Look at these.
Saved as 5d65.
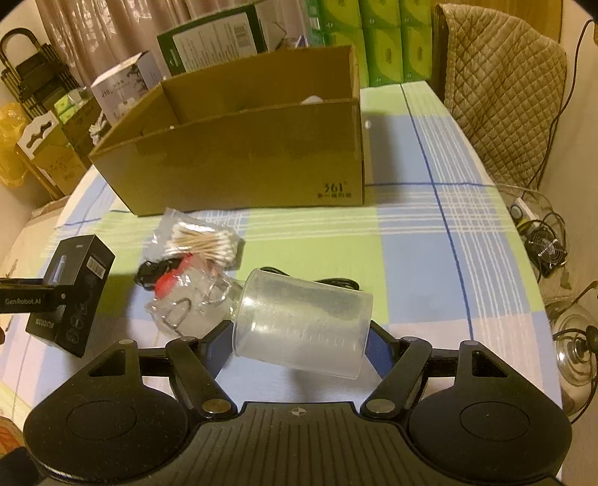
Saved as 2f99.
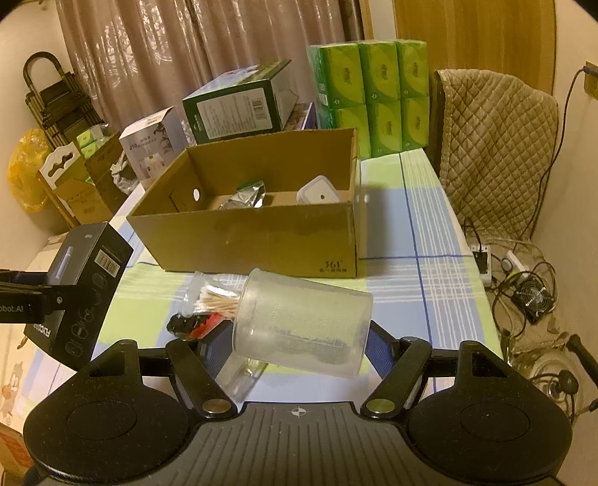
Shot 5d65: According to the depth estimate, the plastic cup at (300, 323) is 12.7 cm from the camera.
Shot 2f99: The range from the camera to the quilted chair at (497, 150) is 57.9 cm.
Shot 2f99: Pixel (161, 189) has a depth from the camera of 43.8 cm.
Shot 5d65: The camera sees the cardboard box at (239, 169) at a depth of 27.6 cm.
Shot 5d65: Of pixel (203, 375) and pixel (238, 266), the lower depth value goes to pixel (203, 375).
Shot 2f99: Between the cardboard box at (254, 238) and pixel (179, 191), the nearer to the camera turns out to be the cardboard box at (254, 238).
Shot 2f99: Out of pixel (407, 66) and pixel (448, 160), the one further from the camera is pixel (448, 160).
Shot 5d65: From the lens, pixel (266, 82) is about 37.7 cm away.
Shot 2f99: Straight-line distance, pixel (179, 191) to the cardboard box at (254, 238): 24.2 cm.
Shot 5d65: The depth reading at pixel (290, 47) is 46.1 cm.
